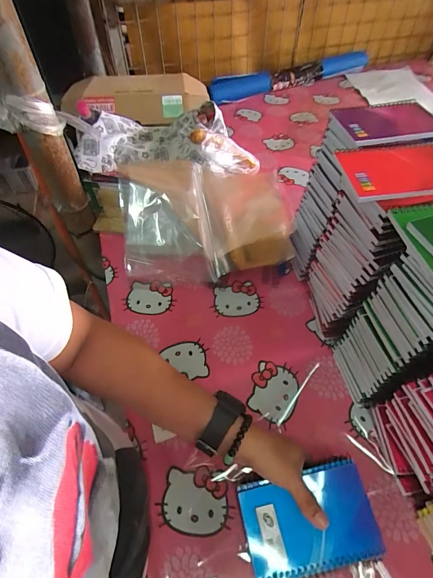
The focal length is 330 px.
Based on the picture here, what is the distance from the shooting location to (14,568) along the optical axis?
174 mm

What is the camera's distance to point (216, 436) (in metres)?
0.34

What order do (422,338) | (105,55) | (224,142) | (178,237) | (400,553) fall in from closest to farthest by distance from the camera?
1. (422,338)
2. (400,553)
3. (178,237)
4. (224,142)
5. (105,55)

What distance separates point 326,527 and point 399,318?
0.742ft

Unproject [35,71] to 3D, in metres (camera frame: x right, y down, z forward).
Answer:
(-0.254, -0.304, 0.462)

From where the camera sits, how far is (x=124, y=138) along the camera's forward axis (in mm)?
769

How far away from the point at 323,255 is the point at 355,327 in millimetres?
112

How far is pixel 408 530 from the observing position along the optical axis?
37.7 centimetres

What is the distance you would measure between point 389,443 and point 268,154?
2.300 feet

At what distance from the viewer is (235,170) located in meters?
0.77

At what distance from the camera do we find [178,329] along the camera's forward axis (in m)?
0.54

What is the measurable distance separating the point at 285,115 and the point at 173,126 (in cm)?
38.3

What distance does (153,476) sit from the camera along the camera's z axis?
0.42 metres

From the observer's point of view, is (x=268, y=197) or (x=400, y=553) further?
(x=268, y=197)

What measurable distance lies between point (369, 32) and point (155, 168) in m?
1.03

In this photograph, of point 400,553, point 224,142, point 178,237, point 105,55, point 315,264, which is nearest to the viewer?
point 400,553

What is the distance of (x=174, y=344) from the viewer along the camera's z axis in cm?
52.4

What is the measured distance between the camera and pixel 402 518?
15.11 inches

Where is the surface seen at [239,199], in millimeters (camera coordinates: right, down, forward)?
(48, -183, 672)

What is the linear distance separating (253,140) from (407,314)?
70.2cm

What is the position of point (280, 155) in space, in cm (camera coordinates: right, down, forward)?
(16.5, -34.4, 85.1)

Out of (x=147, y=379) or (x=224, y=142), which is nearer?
(x=147, y=379)

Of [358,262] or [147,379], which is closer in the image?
[147,379]
